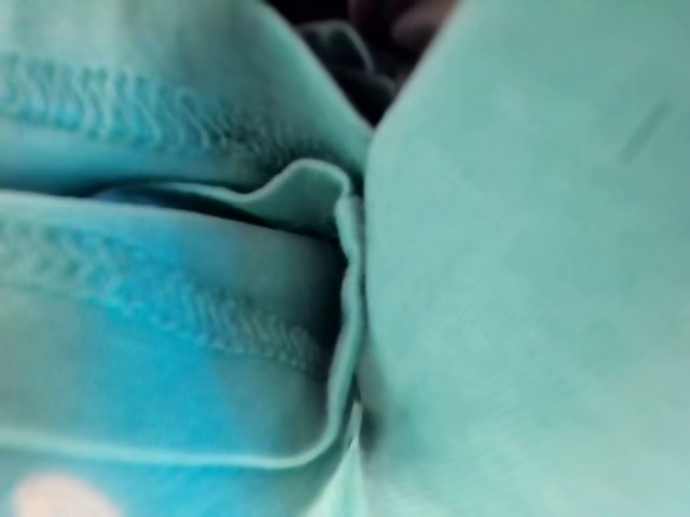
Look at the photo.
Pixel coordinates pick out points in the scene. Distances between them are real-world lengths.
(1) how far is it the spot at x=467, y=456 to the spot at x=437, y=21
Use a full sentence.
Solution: Between the spot at x=467, y=456 and the spot at x=437, y=21, the distance is 7.0 cm.
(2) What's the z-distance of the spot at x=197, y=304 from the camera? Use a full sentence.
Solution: In this image, the depth of the spot at x=197, y=304 is roughly 5.0 cm.
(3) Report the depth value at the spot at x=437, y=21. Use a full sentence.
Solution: Looking through the camera, the spot at x=437, y=21 is about 6.0 cm away.
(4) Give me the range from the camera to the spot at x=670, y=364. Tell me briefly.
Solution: The camera depth at the spot at x=670, y=364 is 3.2 cm.
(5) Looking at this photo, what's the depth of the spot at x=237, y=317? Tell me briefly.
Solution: The depth of the spot at x=237, y=317 is 5.2 cm.
